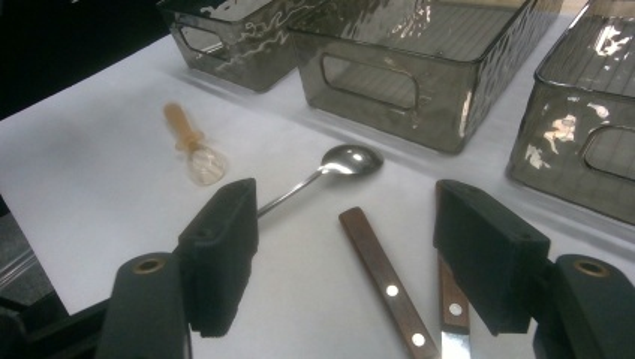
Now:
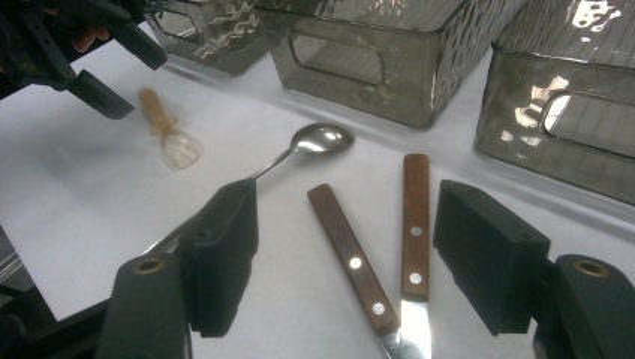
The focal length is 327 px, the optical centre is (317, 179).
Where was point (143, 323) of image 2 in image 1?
on the gripper
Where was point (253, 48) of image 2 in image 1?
[279, 66]
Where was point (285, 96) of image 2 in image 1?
[311, 115]
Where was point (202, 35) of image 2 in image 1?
[229, 52]
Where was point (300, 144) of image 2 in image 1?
[329, 166]
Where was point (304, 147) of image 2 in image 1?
[334, 169]
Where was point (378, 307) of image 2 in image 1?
[417, 337]
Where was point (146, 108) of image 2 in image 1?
[171, 122]
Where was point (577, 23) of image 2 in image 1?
[600, 51]
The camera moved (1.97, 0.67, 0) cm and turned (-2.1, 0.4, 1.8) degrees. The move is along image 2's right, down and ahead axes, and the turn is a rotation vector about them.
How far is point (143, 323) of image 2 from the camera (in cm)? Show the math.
In image 1: it moves with the camera, so can't triangulate
Estimated depth ~ 5.0 cm
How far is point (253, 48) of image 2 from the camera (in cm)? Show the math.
In image 1: (279, 66)
Lens distortion: small
Corrected for the turn = (279, 66) rotated by (2.1, -0.4, -1.8) degrees = (272, 54)
Parallax in x = 272 - 253 = 19 px
Pixels from centre = 272 - 317 = -45 px
Depth = (focal length * move right - pixels from centre * move ahead) / parallax = (327 * 1.97 - (-45) * 0) / 19 = (644.19 - 0) / 19 = 644.19 / 19 = 33.9 cm
